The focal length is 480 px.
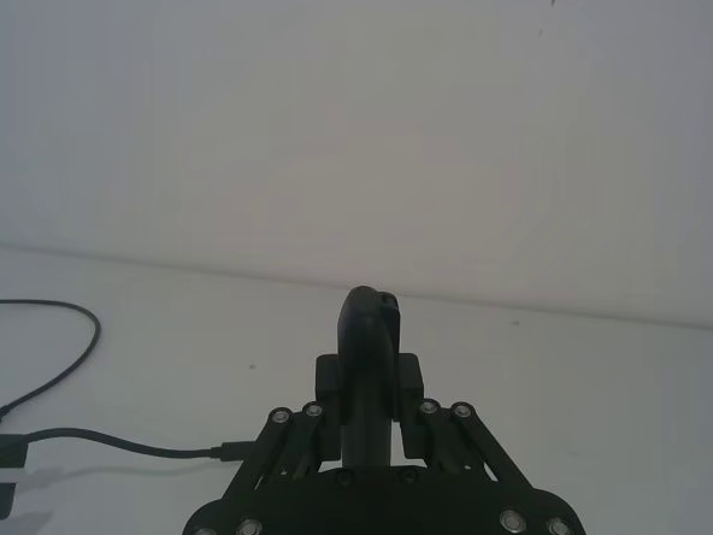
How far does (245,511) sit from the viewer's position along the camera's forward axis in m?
0.101

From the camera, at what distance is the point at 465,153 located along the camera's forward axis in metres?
0.464

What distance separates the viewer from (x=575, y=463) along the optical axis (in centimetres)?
32.4

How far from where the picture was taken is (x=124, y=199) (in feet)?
1.784

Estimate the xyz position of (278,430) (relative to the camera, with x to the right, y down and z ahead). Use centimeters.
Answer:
(-2.2, 4.7, 13.6)

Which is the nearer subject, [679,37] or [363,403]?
[363,403]

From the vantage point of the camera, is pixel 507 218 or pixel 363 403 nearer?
pixel 363 403

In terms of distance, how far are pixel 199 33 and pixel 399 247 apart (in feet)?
0.954

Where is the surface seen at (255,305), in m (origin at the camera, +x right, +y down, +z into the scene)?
(-0.106, 0.040, 0.500)

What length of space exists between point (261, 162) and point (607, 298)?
0.392 metres

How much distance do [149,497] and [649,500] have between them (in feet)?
1.027

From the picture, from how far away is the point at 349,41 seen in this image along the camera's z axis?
434mm

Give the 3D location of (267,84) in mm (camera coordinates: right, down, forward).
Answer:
(-87, -179, 463)

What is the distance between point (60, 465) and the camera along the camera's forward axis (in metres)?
0.306

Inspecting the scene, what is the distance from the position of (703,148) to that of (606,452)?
0.291 metres

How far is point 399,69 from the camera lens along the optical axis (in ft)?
1.439

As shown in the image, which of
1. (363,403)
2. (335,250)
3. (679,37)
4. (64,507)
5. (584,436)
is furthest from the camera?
(335,250)

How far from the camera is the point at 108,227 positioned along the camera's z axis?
0.565 m

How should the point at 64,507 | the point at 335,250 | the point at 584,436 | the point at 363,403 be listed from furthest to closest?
the point at 335,250 > the point at 584,436 > the point at 64,507 > the point at 363,403

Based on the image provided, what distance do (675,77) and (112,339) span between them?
0.552m

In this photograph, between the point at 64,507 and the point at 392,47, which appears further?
the point at 392,47

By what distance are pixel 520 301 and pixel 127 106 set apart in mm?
470

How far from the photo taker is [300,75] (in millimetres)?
454
